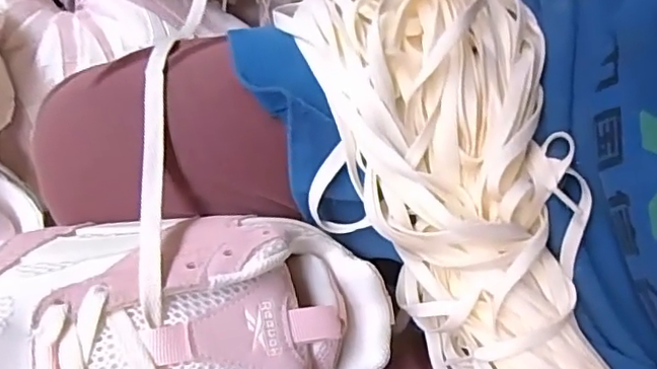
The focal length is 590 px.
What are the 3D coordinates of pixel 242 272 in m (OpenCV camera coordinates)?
(-0.036, 0.038, 0.251)

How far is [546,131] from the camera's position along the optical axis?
0.314 meters

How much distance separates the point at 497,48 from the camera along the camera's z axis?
31.7cm

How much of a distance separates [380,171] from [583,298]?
0.125m

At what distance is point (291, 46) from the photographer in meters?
0.327

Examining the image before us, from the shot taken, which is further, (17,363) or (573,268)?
(573,268)

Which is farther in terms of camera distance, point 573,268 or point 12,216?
point 12,216

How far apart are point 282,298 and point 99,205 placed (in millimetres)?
102

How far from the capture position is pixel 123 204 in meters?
0.290

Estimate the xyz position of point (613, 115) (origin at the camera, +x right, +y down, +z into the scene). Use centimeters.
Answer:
(13.4, -3.2, 27.2)

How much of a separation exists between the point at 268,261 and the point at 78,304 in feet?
0.252

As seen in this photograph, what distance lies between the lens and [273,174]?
30.1 centimetres

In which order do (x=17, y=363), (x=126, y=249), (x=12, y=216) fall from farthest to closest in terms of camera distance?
(x=12, y=216)
(x=126, y=249)
(x=17, y=363)

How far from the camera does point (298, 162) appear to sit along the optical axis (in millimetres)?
302

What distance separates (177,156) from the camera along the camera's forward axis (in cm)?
28.9

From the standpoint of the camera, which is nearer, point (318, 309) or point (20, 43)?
point (318, 309)

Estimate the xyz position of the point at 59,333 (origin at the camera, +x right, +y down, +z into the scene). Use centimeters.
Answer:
(-10.4, 5.9, 23.1)

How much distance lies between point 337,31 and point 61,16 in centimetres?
47.9

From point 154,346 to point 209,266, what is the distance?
3.9 cm

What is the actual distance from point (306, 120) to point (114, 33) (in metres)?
0.434

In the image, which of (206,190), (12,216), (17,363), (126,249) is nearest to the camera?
(17,363)

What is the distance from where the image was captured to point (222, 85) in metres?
0.308

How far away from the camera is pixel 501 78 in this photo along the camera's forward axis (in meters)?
0.314
